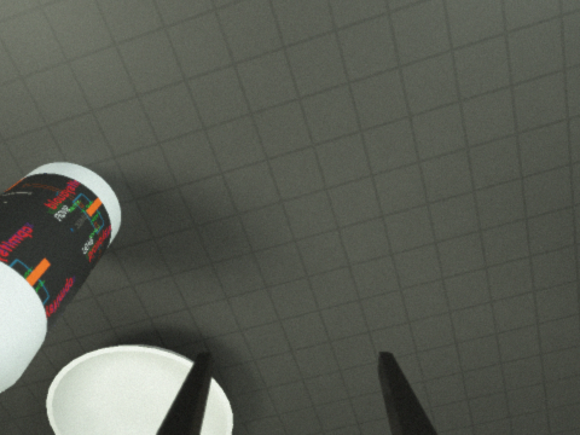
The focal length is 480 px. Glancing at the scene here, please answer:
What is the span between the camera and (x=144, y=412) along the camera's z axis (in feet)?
0.963

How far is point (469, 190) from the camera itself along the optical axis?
237 mm

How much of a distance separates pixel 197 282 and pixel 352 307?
8.6 cm

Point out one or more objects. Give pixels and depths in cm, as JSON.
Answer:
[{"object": "bowl", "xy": [127, 393], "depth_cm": 28.7}]

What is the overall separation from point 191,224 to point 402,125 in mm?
113

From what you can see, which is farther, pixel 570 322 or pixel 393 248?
pixel 570 322

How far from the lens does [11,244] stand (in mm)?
163

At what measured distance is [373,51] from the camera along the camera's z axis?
0.685 feet

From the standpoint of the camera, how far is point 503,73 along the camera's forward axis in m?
0.214

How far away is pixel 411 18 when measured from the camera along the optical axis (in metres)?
0.203

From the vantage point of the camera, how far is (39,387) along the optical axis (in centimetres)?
28.9

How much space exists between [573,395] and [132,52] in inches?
12.33

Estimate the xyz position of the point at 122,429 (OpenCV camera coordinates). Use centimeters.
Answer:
(-10.4, 13.1, 29.7)

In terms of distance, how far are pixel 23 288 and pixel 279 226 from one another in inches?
4.80

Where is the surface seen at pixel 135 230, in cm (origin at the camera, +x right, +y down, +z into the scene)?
(-7.8, 0.6, 24.5)

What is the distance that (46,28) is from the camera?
0.203 m

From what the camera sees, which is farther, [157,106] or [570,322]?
[570,322]
